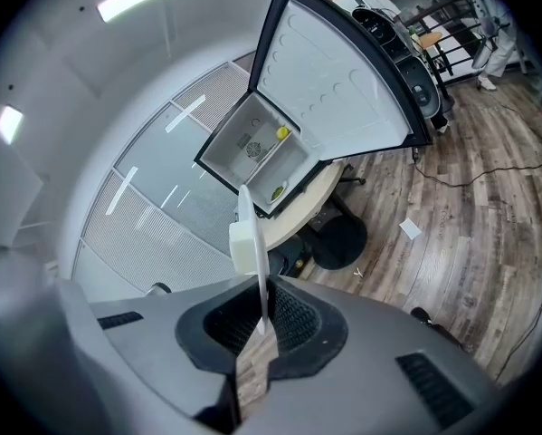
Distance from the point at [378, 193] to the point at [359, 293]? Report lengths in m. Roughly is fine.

Straight line: 0.87 m.

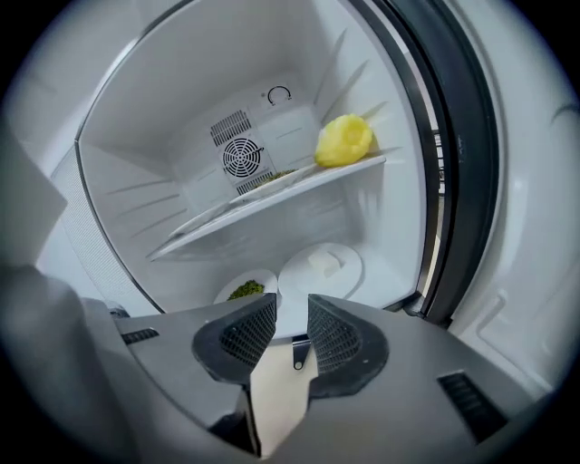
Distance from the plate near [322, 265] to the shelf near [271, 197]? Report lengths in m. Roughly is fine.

Straight line: 0.16 m.

